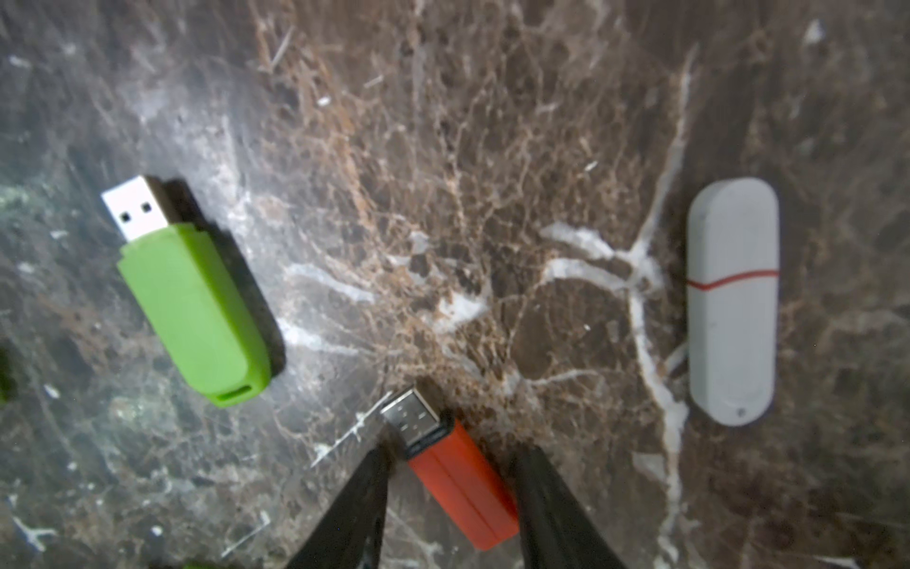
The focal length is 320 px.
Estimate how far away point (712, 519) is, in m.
0.102
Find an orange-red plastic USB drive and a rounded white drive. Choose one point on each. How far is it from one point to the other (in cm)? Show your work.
Orange-red plastic USB drive: at (447, 461), depth ≈ 8.8 cm
Rounded white drive: at (734, 218), depth ≈ 7.3 cm
Offset in the image plane ≈ 9.0 cm
Depth offset = 8.8 - 7.3 = 1.5 cm
Total distance = √(offset in the image plane² + depth offset²) = √(9.0² + 1.5²) = 9.1 cm
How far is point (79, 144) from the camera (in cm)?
7.7
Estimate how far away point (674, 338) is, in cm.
8.8
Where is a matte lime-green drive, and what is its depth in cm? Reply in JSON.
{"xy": [172, 267], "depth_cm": 7.5}
